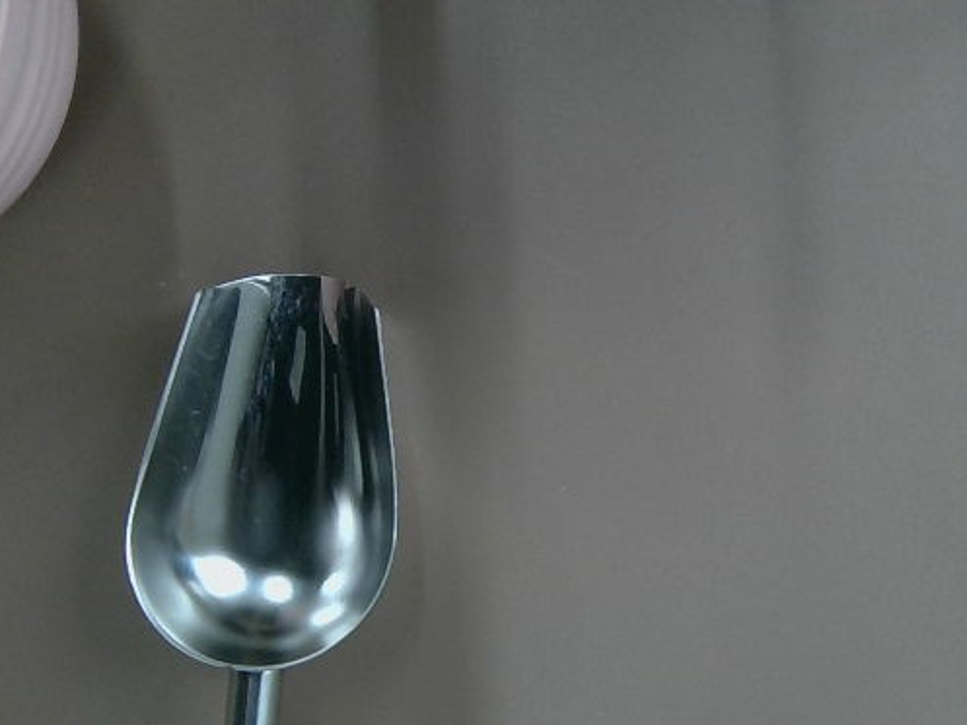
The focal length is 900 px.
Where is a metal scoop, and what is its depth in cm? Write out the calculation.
Position in the image: (263, 500)
Edges: (129, 568), (356, 625)
Span in the image = √((356 − 129)² + (625 − 568)²) = 234 px
Real span ≈ 8.5 cm
Depth = focal length × real span ÷ span in the image = 900 × 8.5 ÷ 234 = 32.7 cm
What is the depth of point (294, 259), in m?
0.356
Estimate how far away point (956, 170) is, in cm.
34.6
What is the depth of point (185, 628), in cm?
32.7
